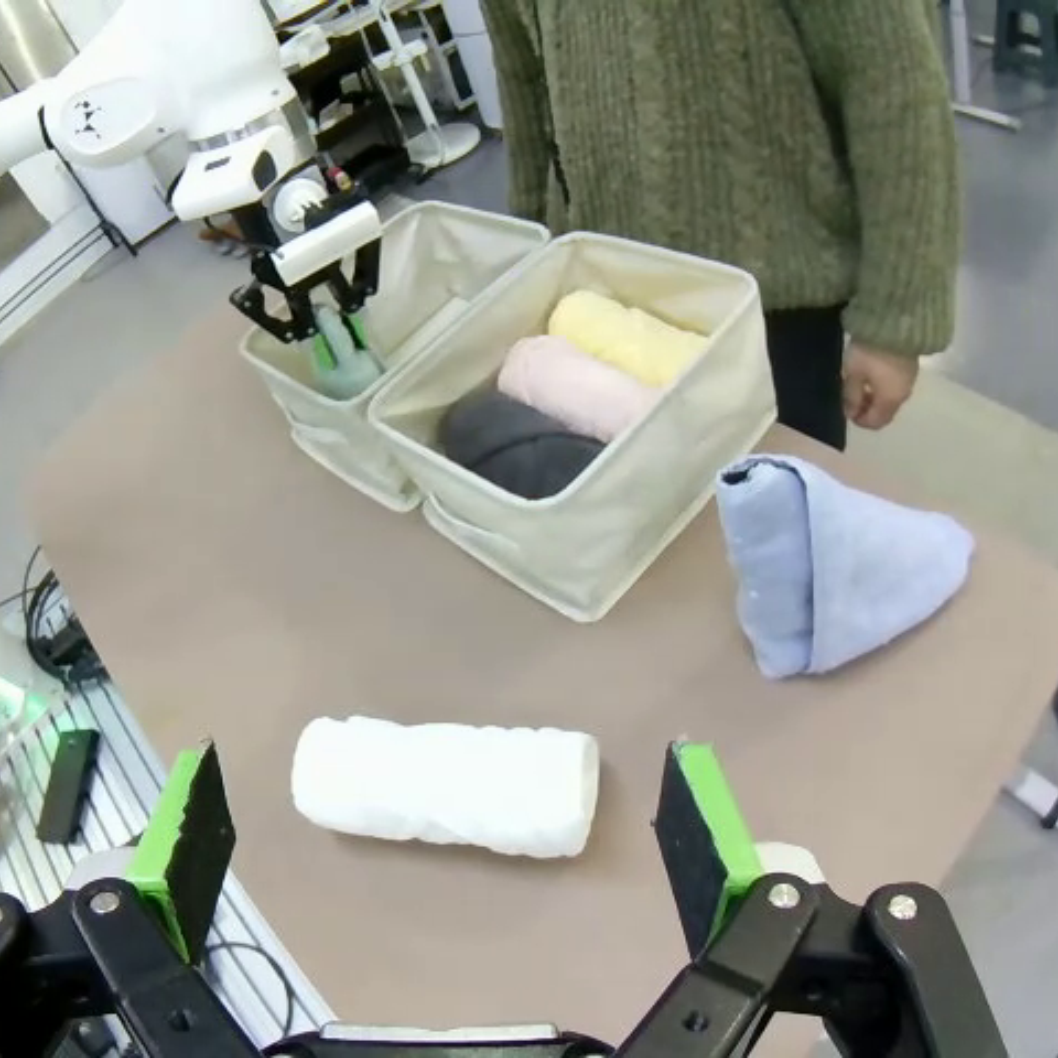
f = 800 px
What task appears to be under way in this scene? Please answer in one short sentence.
Robotic grippers appear to be sorting rolled cloths into bins.
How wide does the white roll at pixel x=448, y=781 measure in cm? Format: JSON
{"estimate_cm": 8.2}
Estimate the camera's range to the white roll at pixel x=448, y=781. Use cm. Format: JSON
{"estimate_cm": 49.5}
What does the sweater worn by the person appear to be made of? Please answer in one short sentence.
It appears to be made of knitted yarn.
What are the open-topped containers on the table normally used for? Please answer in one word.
Storage
